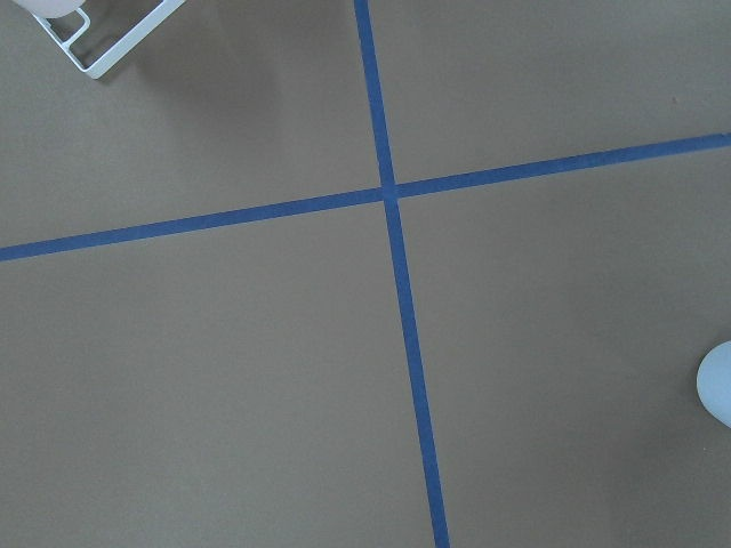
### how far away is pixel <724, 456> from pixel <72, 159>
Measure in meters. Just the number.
0.513

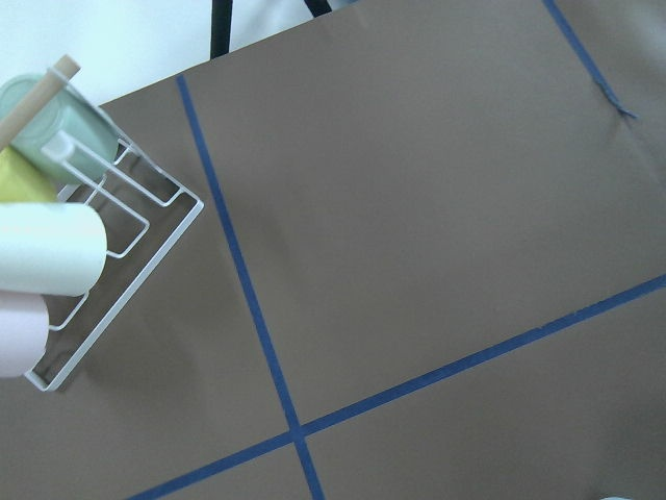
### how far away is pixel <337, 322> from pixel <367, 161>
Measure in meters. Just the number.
0.164

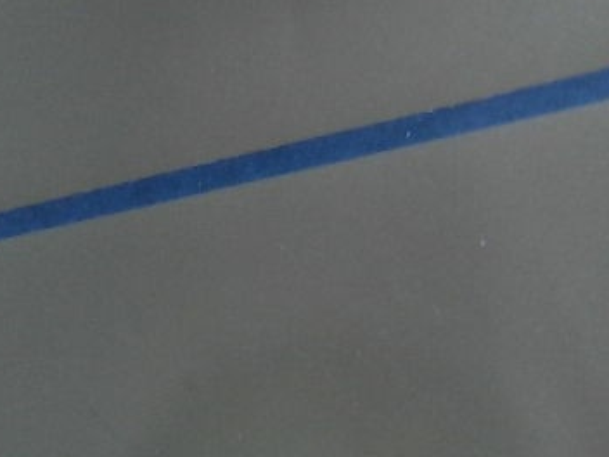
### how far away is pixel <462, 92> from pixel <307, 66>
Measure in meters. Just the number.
0.052

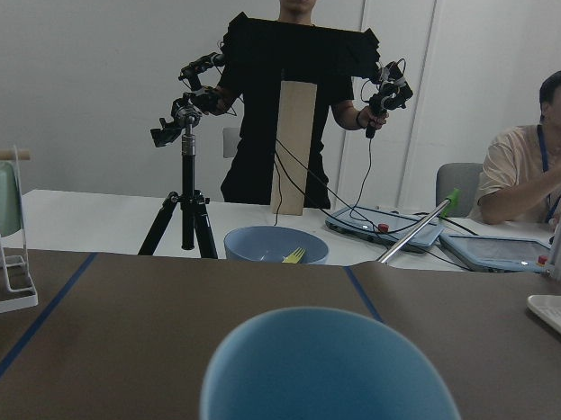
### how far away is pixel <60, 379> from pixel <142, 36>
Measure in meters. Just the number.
2.214

